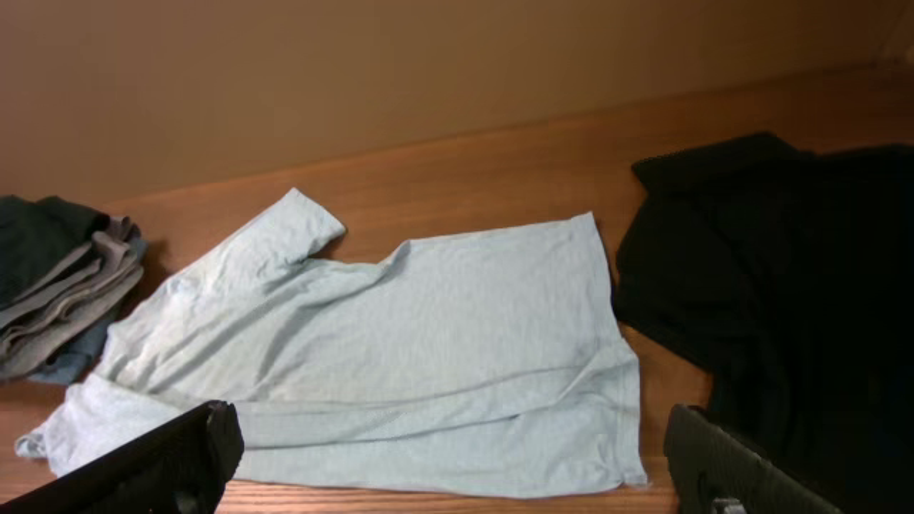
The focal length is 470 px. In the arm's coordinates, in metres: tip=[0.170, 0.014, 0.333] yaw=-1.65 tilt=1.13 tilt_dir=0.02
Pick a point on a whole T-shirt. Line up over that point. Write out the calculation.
Whole T-shirt: pixel (423, 371)
Spot straight below the gripper: below the picture
Error right in the picture ≈ -0.104 m
Error up in the picture ≈ 0.187 m
Picture right, in the arm's axes = (cos(yaw), sin(yaw)) = (cos(-1.65), sin(-1.65)) = (-0.079, -0.997)
Picture up, in the arm's axes = (-sin(yaw), cos(yaw)) = (0.997, -0.079)
Move = error right · picture right + error up · picture up = -0.104 · (-0.079, -0.997) + 0.187 · (0.997, -0.079) = (0.195, 0.089) m
Target = tip + move = (0.170, 0.014) + (0.195, 0.089) = (0.365, 0.103) m
Length of the move = √(0.195² + 0.089²) = 0.214 m
Lined up before the move (within 0.02 m)? 0.214 ≥ 0.02, so no
